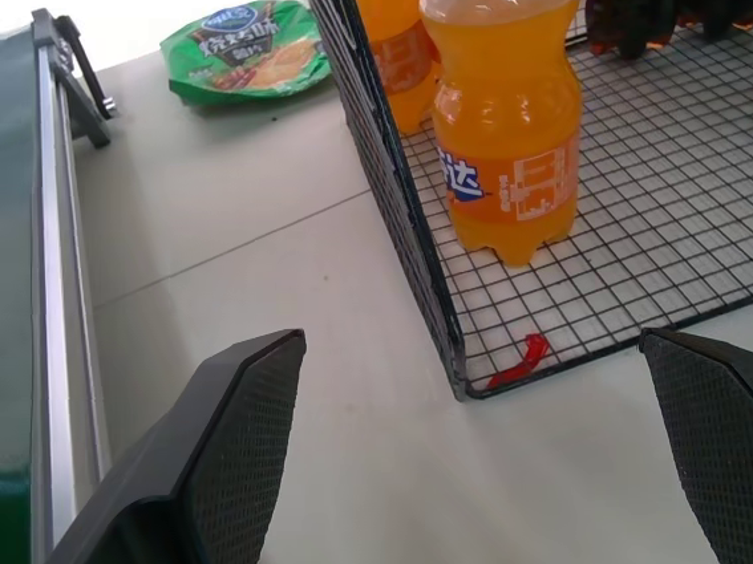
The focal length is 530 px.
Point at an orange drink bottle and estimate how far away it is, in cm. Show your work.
Location: (511, 122)
Edge pixels: (433, 121), (580, 119)
Apparent span = sqrt((580 - 433)**2 + (121 - 119)**2) = 147 px
Actual span ~ 5.9 cm
Distance from the camera = focal length * actual span / apparent span = 530 * 5.9 / 147 = 21.3 cm
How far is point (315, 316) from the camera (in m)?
0.260
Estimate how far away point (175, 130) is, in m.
0.403
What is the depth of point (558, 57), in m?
0.195
